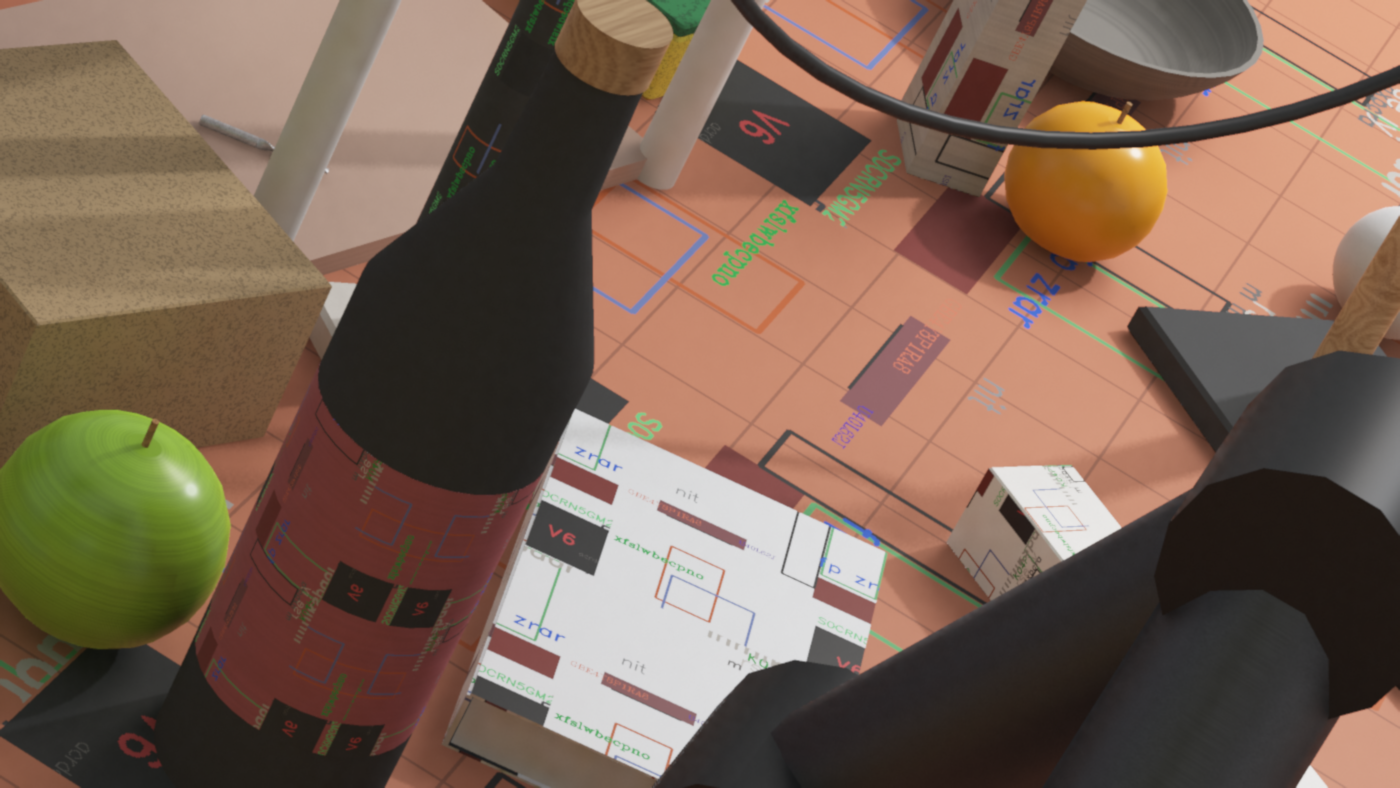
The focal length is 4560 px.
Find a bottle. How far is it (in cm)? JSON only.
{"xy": [414, 449], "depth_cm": 135.4}
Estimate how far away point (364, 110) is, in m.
1.791
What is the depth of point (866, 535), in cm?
171.9
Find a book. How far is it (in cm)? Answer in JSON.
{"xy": [647, 612], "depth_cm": 157.8}
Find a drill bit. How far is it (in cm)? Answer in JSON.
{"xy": [237, 134], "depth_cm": 173.3}
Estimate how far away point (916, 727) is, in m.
1.328
